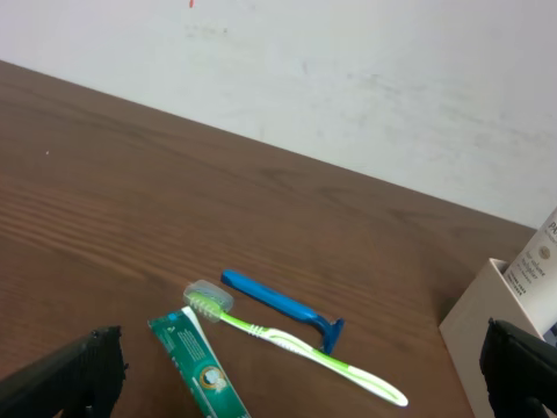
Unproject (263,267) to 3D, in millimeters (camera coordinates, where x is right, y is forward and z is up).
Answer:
(-14, 370, -57)

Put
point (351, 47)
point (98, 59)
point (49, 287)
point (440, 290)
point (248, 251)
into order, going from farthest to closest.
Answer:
point (98, 59), point (351, 47), point (440, 290), point (248, 251), point (49, 287)

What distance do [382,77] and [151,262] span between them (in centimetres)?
41.2

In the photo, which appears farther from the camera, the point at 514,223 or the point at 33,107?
the point at 514,223

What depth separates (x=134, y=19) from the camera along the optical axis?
1.798 ft

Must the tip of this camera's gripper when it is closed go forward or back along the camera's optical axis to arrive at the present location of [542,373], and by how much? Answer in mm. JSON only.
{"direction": "back", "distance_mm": 29}

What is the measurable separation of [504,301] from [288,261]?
0.641ft

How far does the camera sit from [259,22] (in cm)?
52.9

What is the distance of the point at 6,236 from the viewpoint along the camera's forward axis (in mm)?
318

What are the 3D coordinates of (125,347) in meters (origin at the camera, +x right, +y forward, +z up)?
(-0.105, 0.264, -0.096)

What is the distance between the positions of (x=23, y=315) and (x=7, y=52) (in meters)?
0.52

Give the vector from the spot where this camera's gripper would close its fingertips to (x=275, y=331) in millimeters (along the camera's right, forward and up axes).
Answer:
(-5, 200, -62)

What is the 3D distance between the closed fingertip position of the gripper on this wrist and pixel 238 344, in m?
0.21

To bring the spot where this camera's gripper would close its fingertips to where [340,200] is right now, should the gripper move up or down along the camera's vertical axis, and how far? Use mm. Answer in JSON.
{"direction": "up", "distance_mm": 46}

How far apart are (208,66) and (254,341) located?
0.43m

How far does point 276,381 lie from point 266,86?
1.418 ft

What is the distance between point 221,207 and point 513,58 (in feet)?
1.48

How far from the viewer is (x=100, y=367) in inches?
3.37

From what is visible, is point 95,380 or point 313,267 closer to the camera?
point 95,380

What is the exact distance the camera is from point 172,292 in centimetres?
31.4

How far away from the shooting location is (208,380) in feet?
0.79

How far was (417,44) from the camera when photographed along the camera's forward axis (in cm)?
51.5

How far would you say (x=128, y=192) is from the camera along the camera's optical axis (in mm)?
412

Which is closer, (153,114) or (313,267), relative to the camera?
(313,267)

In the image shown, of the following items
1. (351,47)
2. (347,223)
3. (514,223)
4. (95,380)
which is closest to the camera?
(95,380)

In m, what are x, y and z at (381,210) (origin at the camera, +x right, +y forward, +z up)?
(0.147, 0.533, -0.003)

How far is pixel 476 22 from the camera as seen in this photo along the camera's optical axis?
1.614 ft
